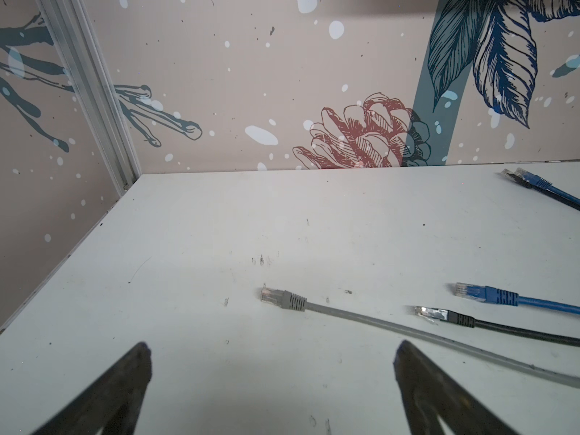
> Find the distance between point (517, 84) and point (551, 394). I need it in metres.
0.478 metres
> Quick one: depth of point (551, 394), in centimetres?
19.0 centimetres
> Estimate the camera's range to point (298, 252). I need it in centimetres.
29.4 centimetres
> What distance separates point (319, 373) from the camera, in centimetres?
19.3 centimetres
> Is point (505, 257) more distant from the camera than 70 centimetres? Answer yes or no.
no
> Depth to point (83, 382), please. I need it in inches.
7.0 inches
